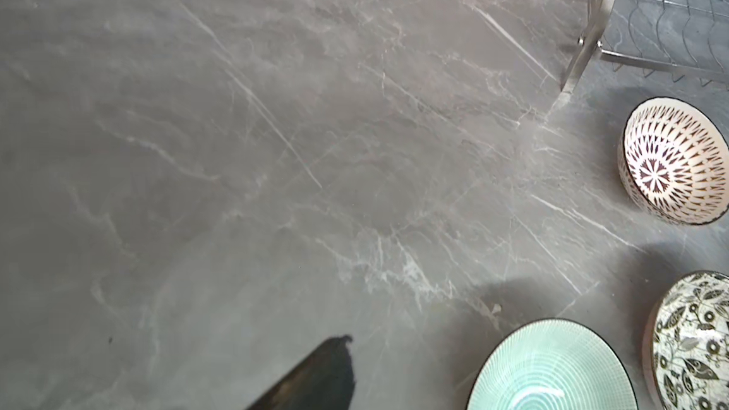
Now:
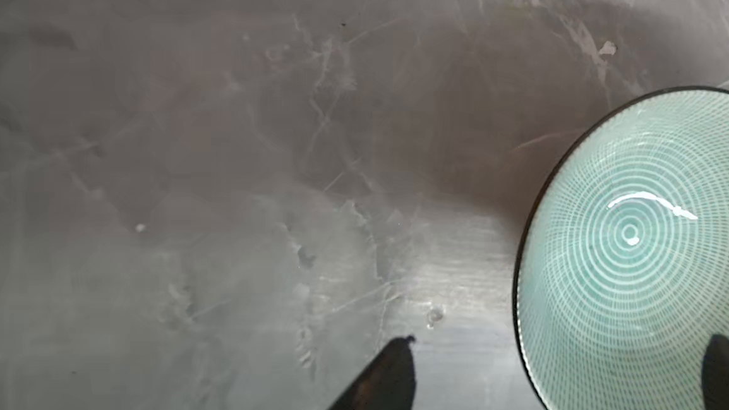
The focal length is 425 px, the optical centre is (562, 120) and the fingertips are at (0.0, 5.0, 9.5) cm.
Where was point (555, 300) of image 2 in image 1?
out of view
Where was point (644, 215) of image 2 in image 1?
[538, 406]
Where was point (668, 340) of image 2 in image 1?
out of view
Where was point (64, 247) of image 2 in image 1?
out of view
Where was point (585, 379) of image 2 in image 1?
out of view
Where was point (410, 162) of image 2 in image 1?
out of view
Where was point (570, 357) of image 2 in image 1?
out of view
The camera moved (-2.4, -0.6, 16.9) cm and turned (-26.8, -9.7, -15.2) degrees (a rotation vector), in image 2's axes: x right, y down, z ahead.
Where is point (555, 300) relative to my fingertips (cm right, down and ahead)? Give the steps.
Same point in image 1: out of view, so can't triangulate
Depth by eye ≈ 15.6 cm
Right of the camera ≈ -0.2 cm
Down from the camera ≈ 6.2 cm
From the fingertips = (right, down, depth) - fingertips = (-0.2, 6.2, 15.6) - (0.0, 5.0, 9.5) = (-0.2, 1.2, 6.1) cm
If I closed now, would that point be between the fingertips? no
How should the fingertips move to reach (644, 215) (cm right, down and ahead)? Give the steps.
Same point in image 1: (538, 406)
Lens distortion: small, but non-square pixels can throw off triangulation
Depth by eye ≈ 18.1 cm
Right of the camera ≈ 3.5 cm
Down from the camera ≈ 3.8 cm
From the fingertips = (right, down, depth) - fingertips = (3.5, 3.8, 18.1) - (0.0, 5.0, 9.5) = (3.5, -1.2, 8.6) cm
If I closed now, would that point be between the fingertips? no
